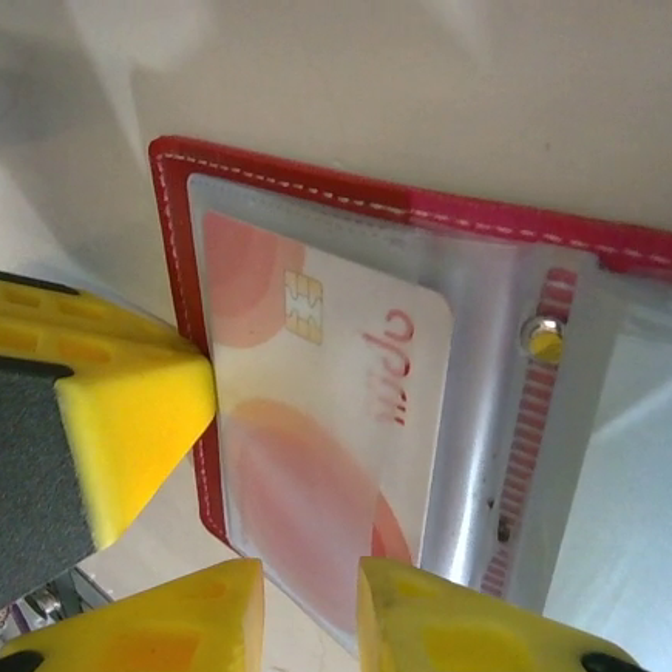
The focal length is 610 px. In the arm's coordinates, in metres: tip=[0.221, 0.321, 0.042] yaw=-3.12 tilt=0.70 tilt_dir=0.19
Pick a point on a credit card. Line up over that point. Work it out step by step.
Credit card: pixel (322, 386)
Going straight down, the gripper lands at: (387, 511)
Offset right in the image ≈ -0.016 m
Offset up in the image ≈ 0.018 m
Image right, in the arm's axes = (cos(yaw), sin(yaw)) = (cos(-3.12), sin(-3.12)) = (-1.000, -0.022)
Image up, in the arm's axes = (-sin(yaw), cos(yaw)) = (0.022, -1.000)
Move = offset right × image right + offset up × image up = -0.016 × (-1.000, -0.022) + 0.018 × (0.022, -1.000) = (0.016, -0.018) m
New position = tip + move = (0.221, 0.321) + (0.016, -0.018) = (0.237, 0.303) m
Length of the move = √(0.016² + (-0.018)²) = 0.024 m
Lined up to begin with (within 0.02 m)? 0.024 ≥ 0.02, so no
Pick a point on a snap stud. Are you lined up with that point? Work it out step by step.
Snap stud: pixel (541, 337)
Going straight down, the gripper lands at: (387, 511)
Offset right in the image ≈ 0.019 m
Offset up in the image ≈ 0.042 m
Image right, in the arm's axes = (cos(yaw), sin(yaw)) = (cos(-3.12), sin(-3.12)) = (-1.000, -0.022)
Image up, in the arm's axes = (-sin(yaw), cos(yaw)) = (0.022, -1.000)
Move = offset right × image right + offset up × image up = 0.019 × (-1.000, -0.022) + 0.042 × (0.022, -1.000) = (-0.018, -0.042) m
New position = tip + move = (0.221, 0.321) + (-0.018, -0.042) = (0.203, 0.279) m
Length of the move = √((-0.018)² + (-0.042)²) = 0.046 m
Lined up (within 0.02 m)? 0.046 ≥ 0.02, so no
